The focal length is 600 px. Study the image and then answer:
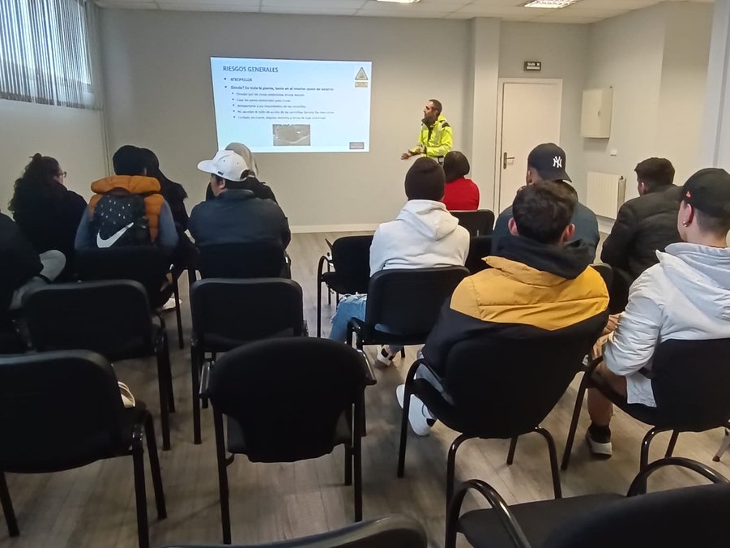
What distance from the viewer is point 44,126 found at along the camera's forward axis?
5.37 metres

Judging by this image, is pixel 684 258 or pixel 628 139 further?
pixel 628 139

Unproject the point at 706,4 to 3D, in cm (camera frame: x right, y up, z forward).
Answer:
(396, 313, 687)

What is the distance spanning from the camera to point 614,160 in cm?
783

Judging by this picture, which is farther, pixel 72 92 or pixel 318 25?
pixel 318 25

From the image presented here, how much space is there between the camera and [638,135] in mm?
7326

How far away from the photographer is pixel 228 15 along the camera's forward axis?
7512 mm

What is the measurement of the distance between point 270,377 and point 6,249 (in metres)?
1.90

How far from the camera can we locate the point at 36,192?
3662 mm

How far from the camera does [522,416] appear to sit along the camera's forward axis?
6.30ft

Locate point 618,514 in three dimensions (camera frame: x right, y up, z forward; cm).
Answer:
(41, -39, 96)

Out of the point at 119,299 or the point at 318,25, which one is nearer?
the point at 119,299

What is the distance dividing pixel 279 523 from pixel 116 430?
0.73 m

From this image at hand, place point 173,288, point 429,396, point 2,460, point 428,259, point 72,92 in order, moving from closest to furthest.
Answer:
point 2,460 < point 429,396 < point 428,259 < point 173,288 < point 72,92

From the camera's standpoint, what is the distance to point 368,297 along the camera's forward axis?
2682 mm

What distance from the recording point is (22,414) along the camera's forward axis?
169 cm

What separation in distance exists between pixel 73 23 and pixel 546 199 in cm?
607

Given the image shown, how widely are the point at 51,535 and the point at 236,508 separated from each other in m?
0.64

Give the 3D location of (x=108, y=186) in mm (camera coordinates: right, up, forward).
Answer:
(-1476, 506, 3510)

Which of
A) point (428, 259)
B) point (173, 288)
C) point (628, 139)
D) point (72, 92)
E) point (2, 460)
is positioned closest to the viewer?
point (2, 460)

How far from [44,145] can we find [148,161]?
6.48 feet

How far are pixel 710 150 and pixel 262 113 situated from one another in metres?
5.19

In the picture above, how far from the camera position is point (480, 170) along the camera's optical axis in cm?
832
